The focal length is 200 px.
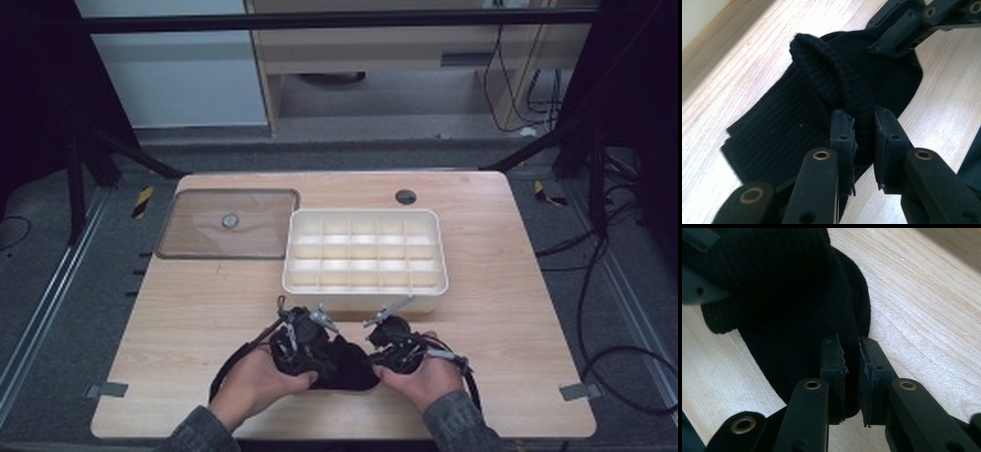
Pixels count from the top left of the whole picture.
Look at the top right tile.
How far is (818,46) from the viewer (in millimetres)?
99

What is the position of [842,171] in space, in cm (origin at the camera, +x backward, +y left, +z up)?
(-7.8, -0.4, -2.3)

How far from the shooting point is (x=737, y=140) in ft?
0.39

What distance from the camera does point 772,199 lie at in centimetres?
5.8

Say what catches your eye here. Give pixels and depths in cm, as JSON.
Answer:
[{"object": "thick ribbed cuff", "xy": [838, 81], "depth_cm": 10.3}]

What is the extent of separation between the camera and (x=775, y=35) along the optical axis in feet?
0.51

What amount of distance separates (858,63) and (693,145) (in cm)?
12.2

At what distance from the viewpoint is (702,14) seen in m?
0.14

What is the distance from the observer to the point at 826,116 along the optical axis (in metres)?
0.12

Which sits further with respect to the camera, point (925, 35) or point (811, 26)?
point (811, 26)

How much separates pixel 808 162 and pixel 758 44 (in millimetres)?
119

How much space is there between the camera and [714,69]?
14.8 cm

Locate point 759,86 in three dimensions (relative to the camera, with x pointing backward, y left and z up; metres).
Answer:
(-0.150, 0.053, 0.019)

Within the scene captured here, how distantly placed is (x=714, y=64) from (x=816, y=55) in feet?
0.29

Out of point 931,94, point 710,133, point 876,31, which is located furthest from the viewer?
point 931,94

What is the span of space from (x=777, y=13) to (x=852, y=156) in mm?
132

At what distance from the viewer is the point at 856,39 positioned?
0.386 ft

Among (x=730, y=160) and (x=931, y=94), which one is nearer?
(x=730, y=160)
